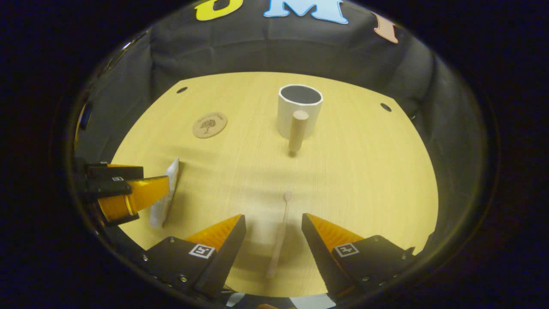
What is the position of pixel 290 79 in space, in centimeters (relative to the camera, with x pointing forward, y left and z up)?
(44.7, -5.8, 34.4)

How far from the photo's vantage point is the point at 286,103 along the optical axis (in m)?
0.204

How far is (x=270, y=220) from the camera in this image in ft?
0.625

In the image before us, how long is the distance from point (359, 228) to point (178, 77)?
1.031m

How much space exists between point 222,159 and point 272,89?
30.8cm

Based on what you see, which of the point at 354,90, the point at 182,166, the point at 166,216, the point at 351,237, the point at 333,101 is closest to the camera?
the point at 351,237

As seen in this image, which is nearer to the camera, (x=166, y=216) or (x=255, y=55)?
(x=166, y=216)

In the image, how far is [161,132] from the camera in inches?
11.41

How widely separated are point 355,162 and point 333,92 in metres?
0.314

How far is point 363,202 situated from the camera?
200mm

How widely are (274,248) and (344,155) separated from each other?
0.765ft

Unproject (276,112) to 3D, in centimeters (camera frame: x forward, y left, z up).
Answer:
(32.6, -0.3, 13.0)

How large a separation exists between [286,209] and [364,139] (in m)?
0.254

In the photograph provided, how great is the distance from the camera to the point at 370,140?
0.279m

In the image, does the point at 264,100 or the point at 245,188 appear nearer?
the point at 245,188

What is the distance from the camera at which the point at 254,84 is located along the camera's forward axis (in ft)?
1.360

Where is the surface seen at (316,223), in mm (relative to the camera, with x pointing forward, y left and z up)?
(119, -41, -74)

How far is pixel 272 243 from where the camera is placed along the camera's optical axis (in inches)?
6.68

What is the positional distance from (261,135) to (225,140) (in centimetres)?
7.6

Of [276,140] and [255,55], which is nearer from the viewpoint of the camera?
[276,140]

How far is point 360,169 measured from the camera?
0.776ft

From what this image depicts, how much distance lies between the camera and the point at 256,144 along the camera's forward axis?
10.58 inches

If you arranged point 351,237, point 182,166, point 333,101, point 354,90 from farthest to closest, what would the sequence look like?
point 354,90 > point 333,101 > point 182,166 > point 351,237
